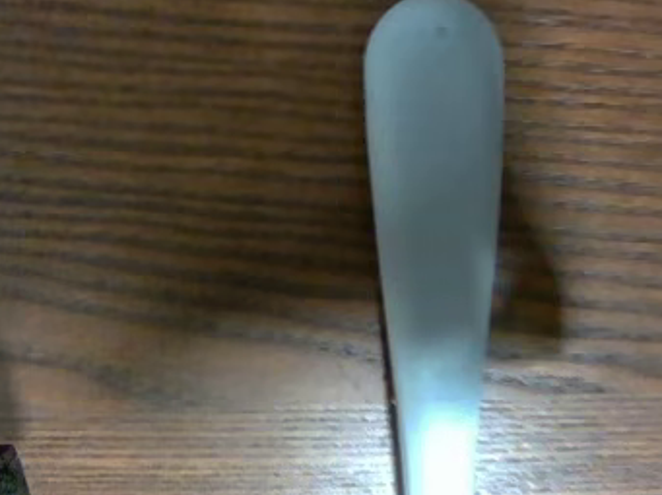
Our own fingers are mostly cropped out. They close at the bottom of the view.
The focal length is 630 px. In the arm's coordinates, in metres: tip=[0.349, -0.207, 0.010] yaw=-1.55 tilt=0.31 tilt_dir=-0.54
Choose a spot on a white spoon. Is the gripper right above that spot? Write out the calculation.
White spoon: pixel (433, 47)
Going straight down, the gripper lands at: (312, 429)
Gap right in the image ≈ 0.016 m
Gap up in the image ≈ 0.065 m
Image right, in the arm's axes = (cos(yaw), sin(yaw)) = (cos(-1.55), sin(-1.55)) = (0.021, -1.000)
Image up, in the arm's axes = (-sin(yaw), cos(yaw)) = (1.000, 0.021)
Move = gap right * image right + gap up * image up = 0.016 * (0.021, -1.000) + 0.065 * (1.000, 0.021) = (0.065, -0.015) m
Target = tip + move = (0.349, -0.207) + (0.065, -0.015) = (0.414, -0.222) m
Length of the move = sqrt(0.065^2 + (-0.015)^2) = 0.067 m
Lined up (within 0.02 m)? 0.067 >= 0.02, so no
